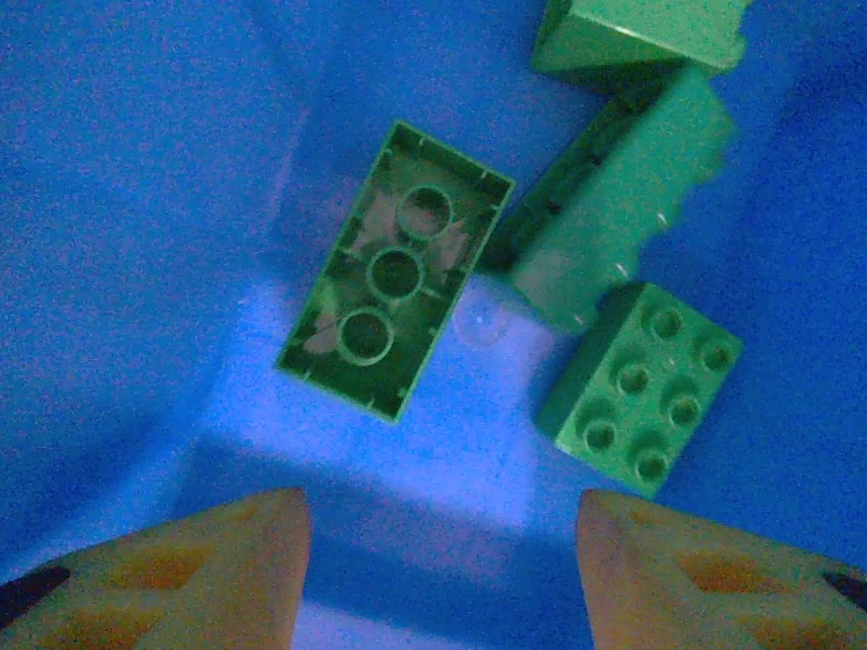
The distance from the fingertips to the tipped brick at pixel x=612, y=222 is 73 millimeters.
The distance from the fingertips to the upside-down brick at pixel x=396, y=267 is 60 millimeters.
The distance from the fingertips to the studs-up brick at pixel x=641, y=387 is 67 millimeters.
